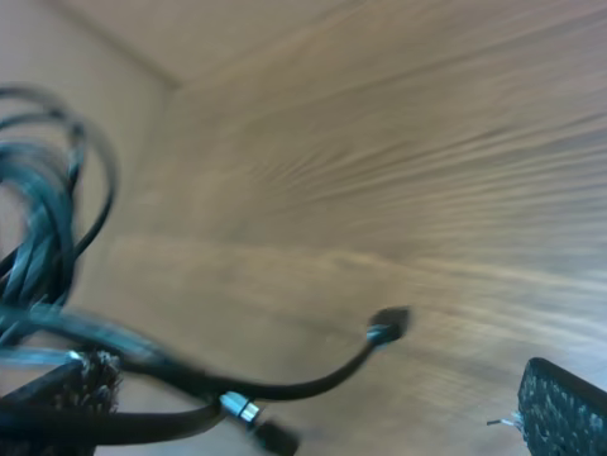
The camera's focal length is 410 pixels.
[request] How much distance lies between the small plug at <390, 324> and the spot at pixel <492, 389>, point to point? No need to be exact.
[reply] 0.10 meters
[request] how far the spot at pixel <199, 25> from the spot at pixel <205, 82>
No need to be exact.
[reply] 0.14 meters
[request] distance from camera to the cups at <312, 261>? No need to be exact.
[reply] No cups in view, so I can't say.
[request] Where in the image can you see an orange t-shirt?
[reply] There isn't an orange t-shirt in this view.
